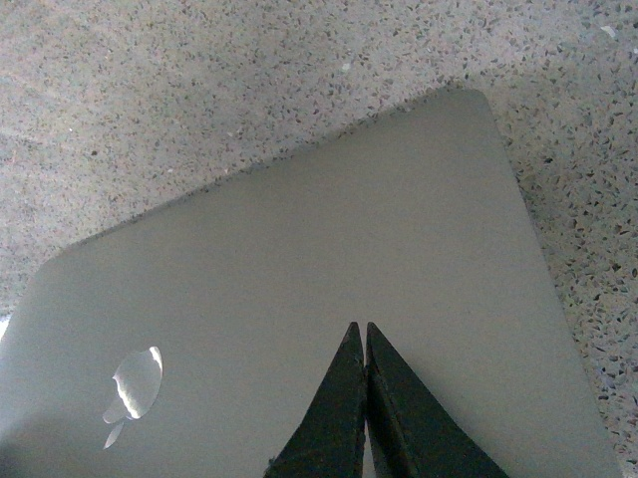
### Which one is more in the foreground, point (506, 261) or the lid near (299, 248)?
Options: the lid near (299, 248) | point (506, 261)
point (506, 261)

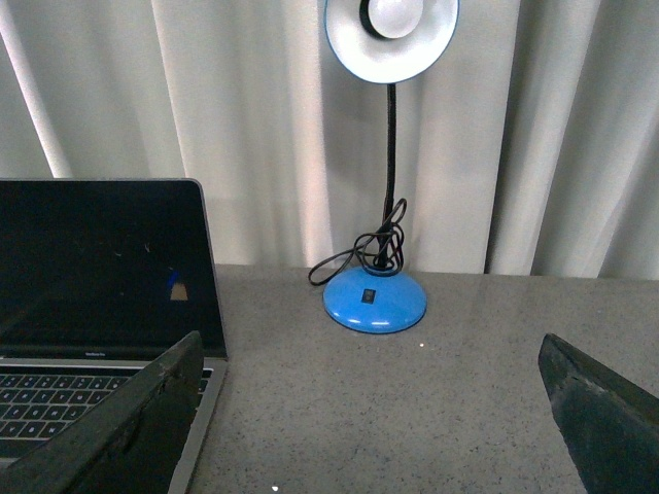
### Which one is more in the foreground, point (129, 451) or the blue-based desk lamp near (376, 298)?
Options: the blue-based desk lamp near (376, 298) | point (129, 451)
point (129, 451)

